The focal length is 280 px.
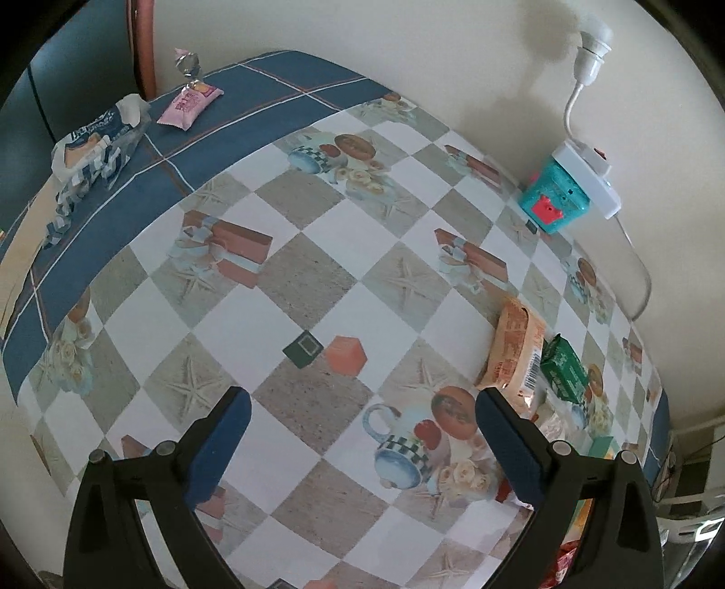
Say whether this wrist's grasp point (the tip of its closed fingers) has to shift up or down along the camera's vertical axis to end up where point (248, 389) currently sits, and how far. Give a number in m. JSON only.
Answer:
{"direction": "down", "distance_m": 0.020}

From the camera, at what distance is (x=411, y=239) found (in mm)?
258

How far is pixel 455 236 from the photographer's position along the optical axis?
0.27m

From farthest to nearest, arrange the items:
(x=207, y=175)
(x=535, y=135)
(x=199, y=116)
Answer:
(x=535, y=135) → (x=199, y=116) → (x=207, y=175)

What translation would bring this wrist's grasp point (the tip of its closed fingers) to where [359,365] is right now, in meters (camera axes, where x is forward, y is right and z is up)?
(0.076, -0.001, -0.006)

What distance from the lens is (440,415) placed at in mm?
209

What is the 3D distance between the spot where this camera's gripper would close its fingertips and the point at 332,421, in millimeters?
75

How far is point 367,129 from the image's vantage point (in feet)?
1.00

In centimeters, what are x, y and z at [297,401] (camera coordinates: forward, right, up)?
(18.7, -4.5, -6.4)

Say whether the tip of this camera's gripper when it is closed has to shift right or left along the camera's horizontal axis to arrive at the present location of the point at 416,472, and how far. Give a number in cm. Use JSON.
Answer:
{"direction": "right", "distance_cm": 4.3}

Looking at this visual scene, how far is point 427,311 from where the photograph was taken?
236 mm

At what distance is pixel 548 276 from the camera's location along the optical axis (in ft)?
0.98

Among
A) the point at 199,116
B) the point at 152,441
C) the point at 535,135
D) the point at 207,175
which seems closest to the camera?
the point at 152,441

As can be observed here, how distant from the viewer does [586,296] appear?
0.32 m

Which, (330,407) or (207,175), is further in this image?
(207,175)

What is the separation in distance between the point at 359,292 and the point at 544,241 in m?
0.29

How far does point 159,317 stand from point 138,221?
0.354 feet

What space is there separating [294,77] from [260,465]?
0.52 meters

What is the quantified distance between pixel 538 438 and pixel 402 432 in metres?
0.14

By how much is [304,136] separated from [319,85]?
0.16m

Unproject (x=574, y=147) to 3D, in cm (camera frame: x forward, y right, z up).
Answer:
(23.1, 27.3, 21.0)

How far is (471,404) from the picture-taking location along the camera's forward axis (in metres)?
0.22

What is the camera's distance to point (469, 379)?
0.23 metres

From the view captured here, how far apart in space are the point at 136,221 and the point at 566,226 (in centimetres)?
58.4

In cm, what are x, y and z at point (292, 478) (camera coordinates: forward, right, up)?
(16.7, -4.9, -11.8)

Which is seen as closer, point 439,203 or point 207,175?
point 207,175

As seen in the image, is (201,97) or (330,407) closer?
(330,407)
